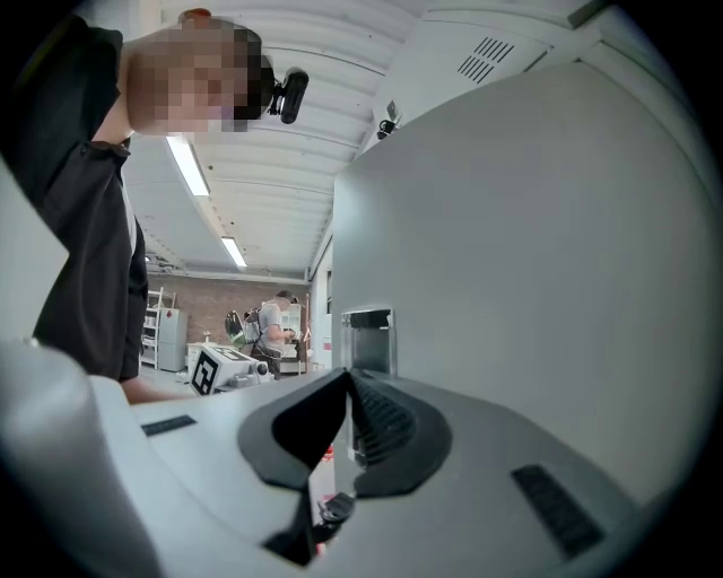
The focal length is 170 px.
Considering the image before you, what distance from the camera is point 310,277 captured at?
4.576 metres

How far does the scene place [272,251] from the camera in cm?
344.6

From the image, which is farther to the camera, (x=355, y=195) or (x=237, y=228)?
(x=237, y=228)

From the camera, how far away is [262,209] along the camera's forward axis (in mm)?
2214

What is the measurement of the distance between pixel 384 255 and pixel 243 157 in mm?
2235

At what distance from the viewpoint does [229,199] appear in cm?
190.6

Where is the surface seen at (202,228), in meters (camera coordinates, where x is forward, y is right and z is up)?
(2.322, -2.687, 1.048)

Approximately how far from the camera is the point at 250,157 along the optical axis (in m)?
1.394

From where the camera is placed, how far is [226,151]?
124.6 cm

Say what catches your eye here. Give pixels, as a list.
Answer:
- door panel [532, 260]
- person [271, 321]

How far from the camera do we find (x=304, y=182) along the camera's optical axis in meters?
1.848

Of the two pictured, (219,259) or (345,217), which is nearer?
(345,217)

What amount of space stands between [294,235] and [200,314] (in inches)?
132.17

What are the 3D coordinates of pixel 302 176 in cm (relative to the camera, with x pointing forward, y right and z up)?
(176.3, -63.1, 131.7)

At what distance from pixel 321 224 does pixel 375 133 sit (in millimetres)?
1755

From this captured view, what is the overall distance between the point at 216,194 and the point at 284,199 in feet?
3.188

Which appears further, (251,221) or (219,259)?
(219,259)

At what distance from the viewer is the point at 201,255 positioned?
316.4cm
